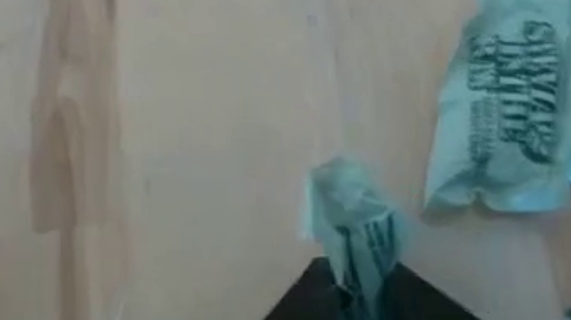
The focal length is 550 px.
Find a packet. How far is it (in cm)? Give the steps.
Location: (351, 218)
Edge pixels: (330, 262), (396, 242)
Apparent span = √((396 - 330)² + (262 - 242)²) = 69 px
Real span ≈ 1.3 cm
Depth = focal length · real span / apparent span = 550 · 1.3 / 69 = 10.4 cm
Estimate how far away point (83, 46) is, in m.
0.14
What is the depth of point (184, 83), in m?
0.13
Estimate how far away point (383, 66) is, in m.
0.12
